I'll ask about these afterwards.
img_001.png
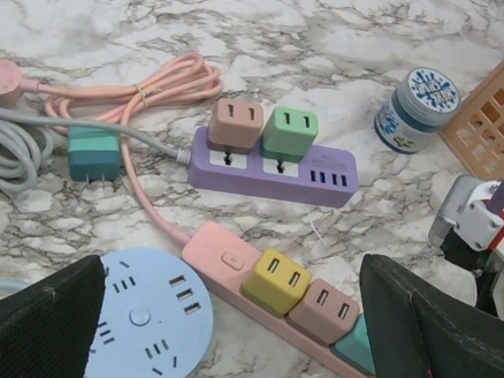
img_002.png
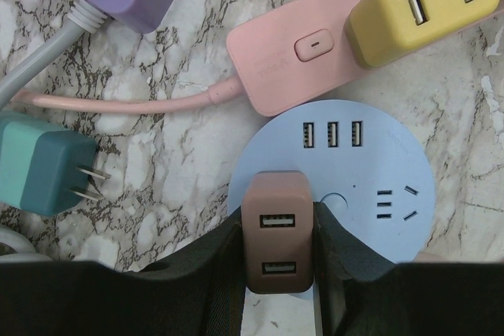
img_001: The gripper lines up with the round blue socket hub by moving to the left.
